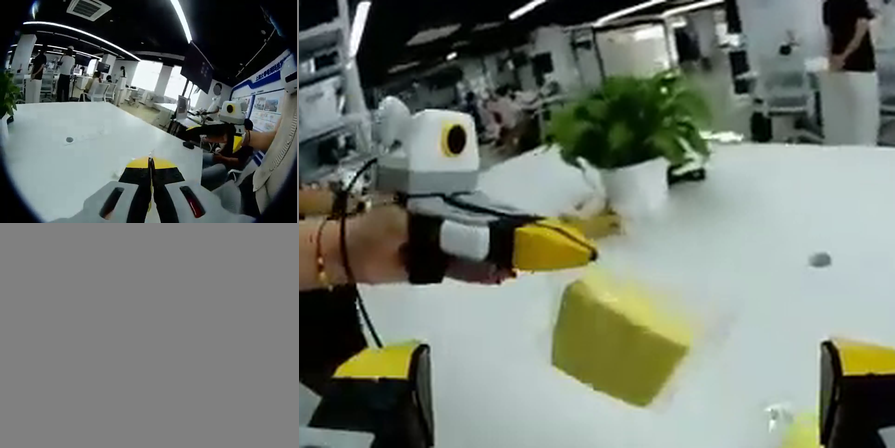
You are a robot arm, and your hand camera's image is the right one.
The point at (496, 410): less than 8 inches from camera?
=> No.
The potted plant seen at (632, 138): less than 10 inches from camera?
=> No.
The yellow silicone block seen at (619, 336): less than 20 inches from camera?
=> Yes.
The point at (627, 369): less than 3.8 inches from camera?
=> No.
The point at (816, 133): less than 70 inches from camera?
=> No.
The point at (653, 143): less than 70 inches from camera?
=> Yes.
